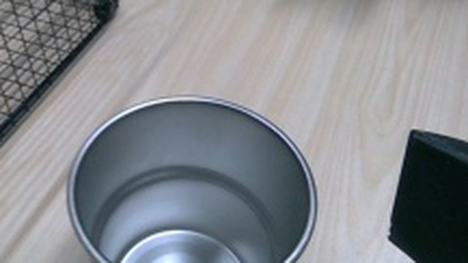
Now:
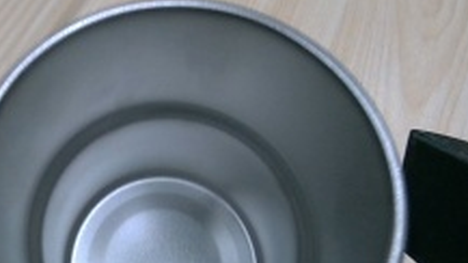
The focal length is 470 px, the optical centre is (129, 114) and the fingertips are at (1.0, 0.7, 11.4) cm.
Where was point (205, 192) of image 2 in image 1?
[212, 241]
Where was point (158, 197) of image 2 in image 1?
[178, 244]
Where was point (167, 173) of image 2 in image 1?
[185, 227]
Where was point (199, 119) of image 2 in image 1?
[206, 179]
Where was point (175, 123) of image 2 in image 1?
[191, 183]
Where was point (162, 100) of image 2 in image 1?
[182, 164]
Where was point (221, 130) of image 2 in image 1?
[220, 187]
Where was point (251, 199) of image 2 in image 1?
[242, 241]
